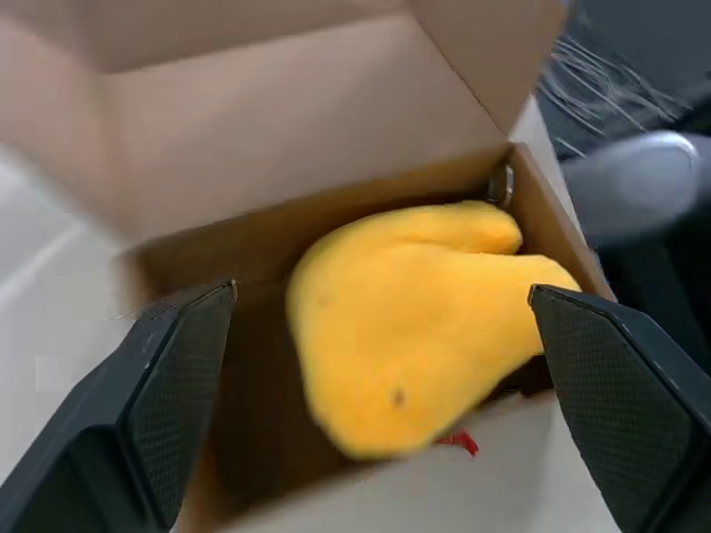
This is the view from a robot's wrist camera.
### Pixel (379, 436) — depth?
approximately 13.8 centimeters

### Who is nearer to the camera, pixel (507, 233) or pixel (628, 201)?
pixel (507, 233)

### How far is pixel (447, 160) from where the picture was taken?
approximately 19.0 centimeters

### Give me the depth of pixel (441, 334).
approximately 14.8 centimeters

